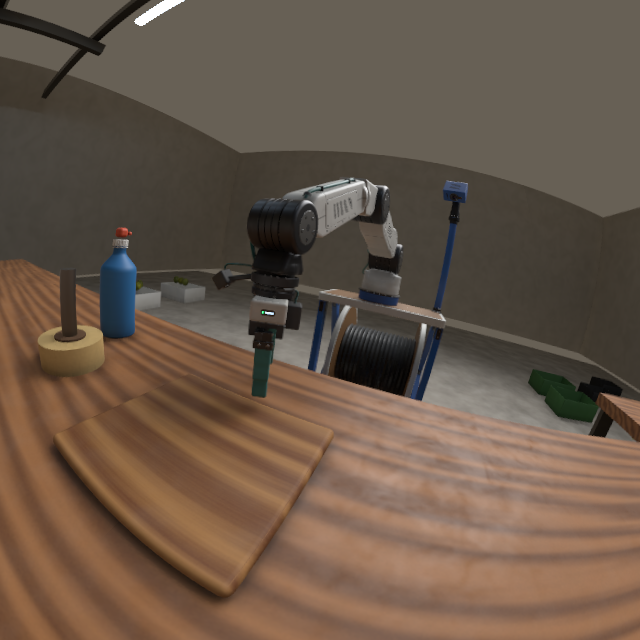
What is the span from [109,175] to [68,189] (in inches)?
44.07

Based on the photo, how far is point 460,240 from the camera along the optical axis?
6898 millimetres

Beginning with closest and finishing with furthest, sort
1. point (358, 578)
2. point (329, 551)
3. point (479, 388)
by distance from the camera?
1. point (358, 578)
2. point (329, 551)
3. point (479, 388)

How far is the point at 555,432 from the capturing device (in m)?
0.404

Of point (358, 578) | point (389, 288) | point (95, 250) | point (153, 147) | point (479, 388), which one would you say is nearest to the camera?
point (358, 578)

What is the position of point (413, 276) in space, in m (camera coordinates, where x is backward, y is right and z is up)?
(-7.519, 2.641, 1.229)

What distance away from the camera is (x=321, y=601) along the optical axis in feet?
0.438

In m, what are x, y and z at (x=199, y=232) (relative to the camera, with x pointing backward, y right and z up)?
(-8.113, -3.880, 2.817)

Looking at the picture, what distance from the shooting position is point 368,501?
251 mm

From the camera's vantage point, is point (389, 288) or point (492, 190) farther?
point (492, 190)

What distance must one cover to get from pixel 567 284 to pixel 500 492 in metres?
9.136

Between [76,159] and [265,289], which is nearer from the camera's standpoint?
[265,289]

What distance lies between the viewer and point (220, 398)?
37.2cm

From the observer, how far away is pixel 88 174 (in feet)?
13.158

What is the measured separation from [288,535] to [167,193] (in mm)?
8366

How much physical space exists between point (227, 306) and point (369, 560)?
14.061 ft

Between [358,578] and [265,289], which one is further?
[265,289]

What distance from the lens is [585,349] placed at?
18.583 feet

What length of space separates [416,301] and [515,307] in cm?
301.7

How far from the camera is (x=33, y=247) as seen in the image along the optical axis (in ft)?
10.852

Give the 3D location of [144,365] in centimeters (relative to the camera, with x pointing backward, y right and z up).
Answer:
(-44.0, -32.4, -8.4)

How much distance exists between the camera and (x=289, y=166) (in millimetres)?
8156

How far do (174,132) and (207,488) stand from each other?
340.19 inches
